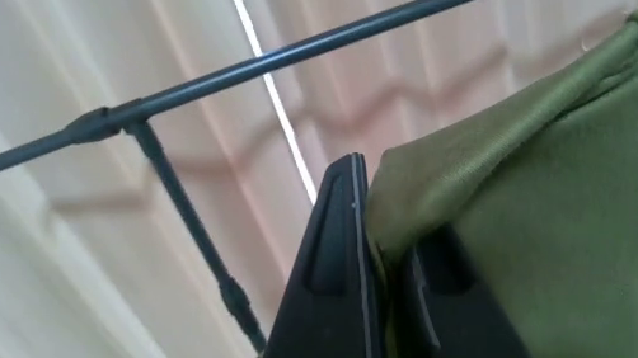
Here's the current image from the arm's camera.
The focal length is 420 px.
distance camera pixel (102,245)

I'd estimate 28.7 in.

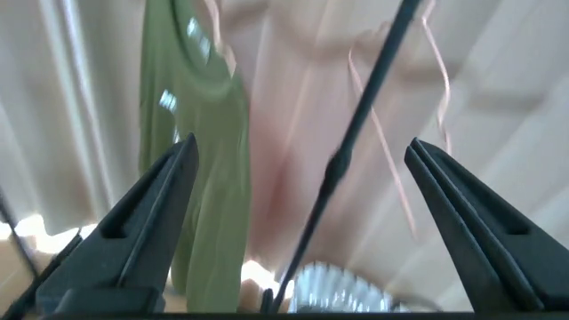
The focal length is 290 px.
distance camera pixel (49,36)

I'd estimate 22.1 in.

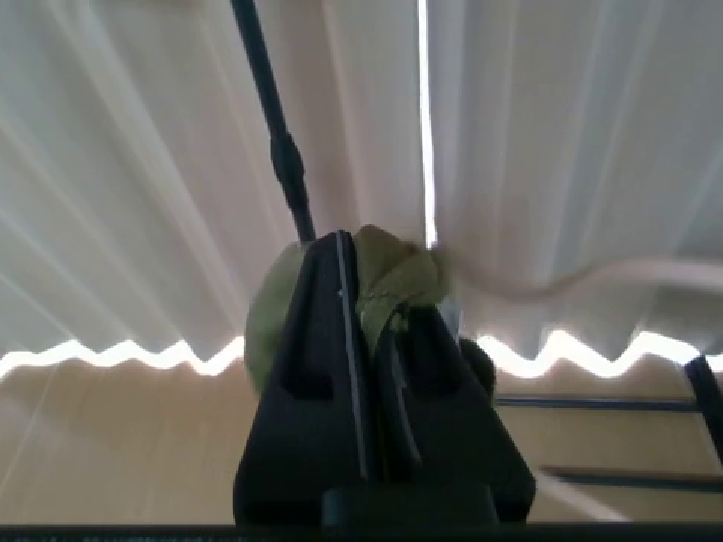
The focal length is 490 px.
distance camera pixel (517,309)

I'd estimate 42.2 in.

